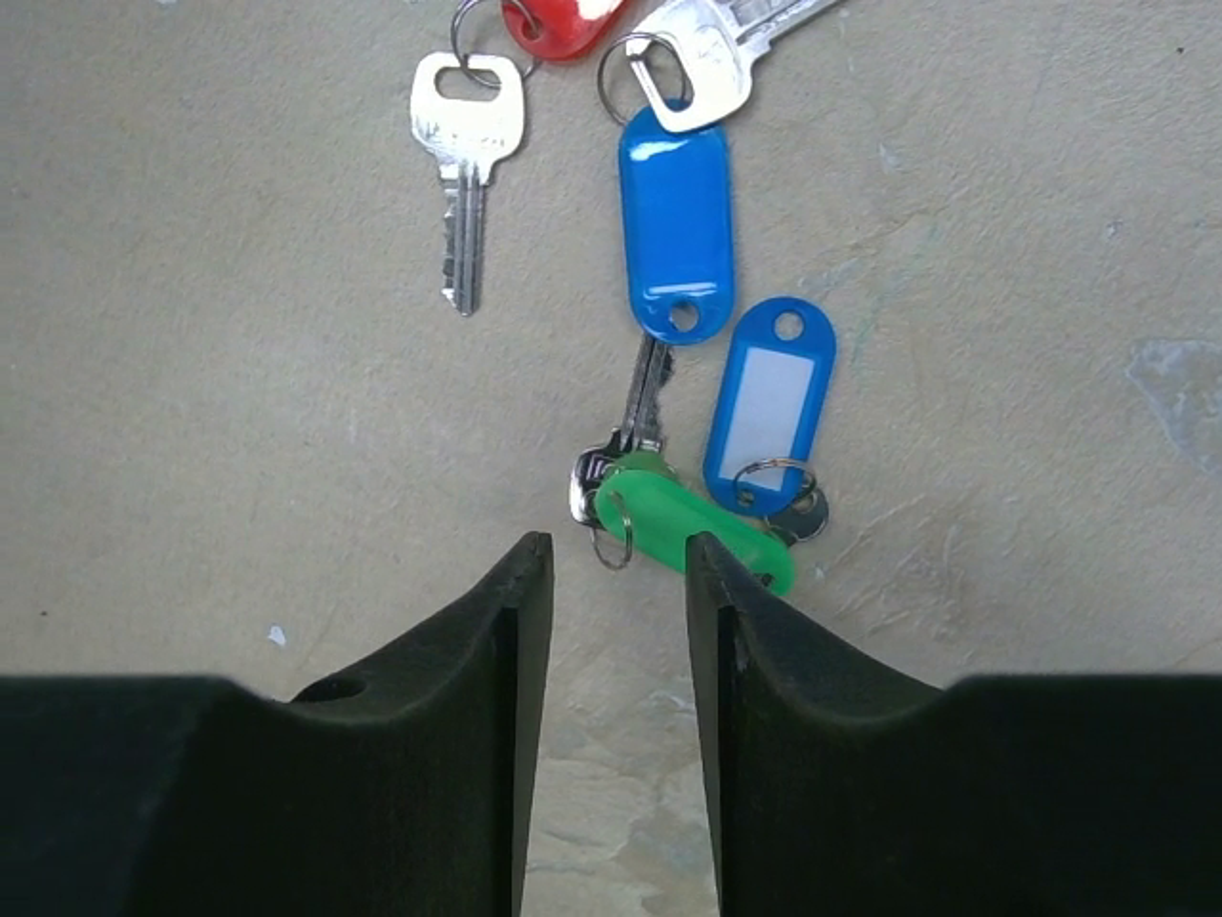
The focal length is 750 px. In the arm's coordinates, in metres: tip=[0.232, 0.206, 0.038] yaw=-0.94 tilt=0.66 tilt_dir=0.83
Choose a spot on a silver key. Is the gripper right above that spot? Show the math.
Silver key: pixel (468, 138)
Where the gripper would land: (632, 519)
Gap right in the image ≈ -0.035 m
Gap up in the image ≈ 0.081 m
Image right, in the arm's axes = (cos(yaw), sin(yaw)) = (cos(-0.94), sin(-0.94)) = (0.590, -0.808)
Image up, in the arm's axes = (-sin(yaw), cos(yaw)) = (0.808, 0.590)
Move = gap right * image right + gap up * image up = -0.035 * (0.590, -0.808) + 0.081 * (0.808, 0.590) = (0.045, 0.076) m
Target = tip + move = (0.232, 0.206) + (0.045, 0.076) = (0.277, 0.282) m
Length of the move = sqrt(0.045^2 + 0.076^2) = 0.088 m
Lined up (within 0.02 m)? 0.088 >= 0.02, so no
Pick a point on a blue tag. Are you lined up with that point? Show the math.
Blue tag: pixel (673, 172)
Where the gripper would land: (632, 519)
Gap right in the image ≈ 0.009 m
Gap up in the image ≈ 0.073 m
Image right, in the arm's axes = (cos(yaw), sin(yaw)) = (cos(-0.94), sin(-0.94)) = (0.590, -0.808)
Image up, in the arm's axes = (-sin(yaw), cos(yaw)) = (0.808, 0.590)
Move = gap right * image right + gap up * image up = 0.009 * (0.590, -0.808) + 0.073 * (0.808, 0.590) = (0.064, 0.036) m
Target = tip + move = (0.232, 0.206) + (0.064, 0.036) = (0.296, 0.242) m
Length of the move = sqrt(0.064^2 + 0.036^2) = 0.073 m
Lined up (within 0.02 m)? 0.073 >= 0.02, so no
